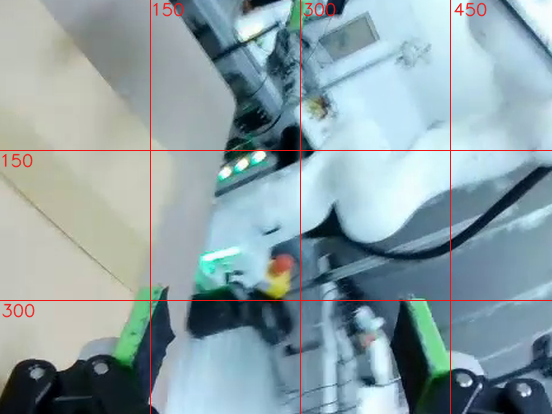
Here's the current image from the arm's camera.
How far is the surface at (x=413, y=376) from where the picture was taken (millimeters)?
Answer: 114
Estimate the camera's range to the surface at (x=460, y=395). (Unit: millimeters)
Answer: 90
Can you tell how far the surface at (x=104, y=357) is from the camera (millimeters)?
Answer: 100
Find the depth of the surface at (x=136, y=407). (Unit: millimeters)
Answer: 84
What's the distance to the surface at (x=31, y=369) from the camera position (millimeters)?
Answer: 90
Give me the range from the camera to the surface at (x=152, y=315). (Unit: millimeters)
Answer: 120
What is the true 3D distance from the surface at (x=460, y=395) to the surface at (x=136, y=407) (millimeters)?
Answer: 76
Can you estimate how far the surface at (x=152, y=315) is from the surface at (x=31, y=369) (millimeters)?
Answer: 40
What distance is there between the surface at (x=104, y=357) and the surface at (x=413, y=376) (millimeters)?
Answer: 86
